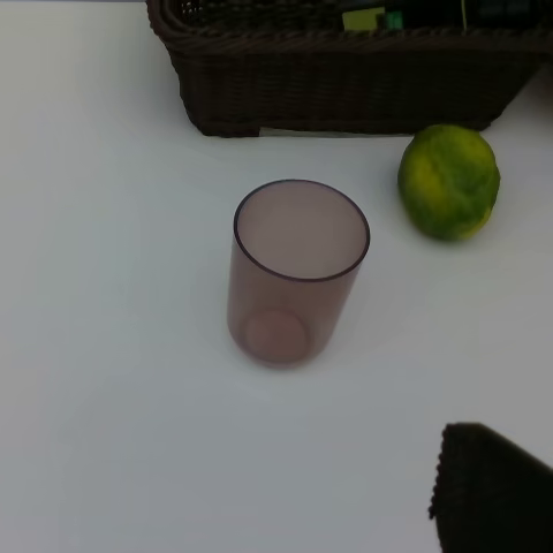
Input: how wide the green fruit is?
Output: 6.2 cm
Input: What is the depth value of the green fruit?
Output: 43.0 cm
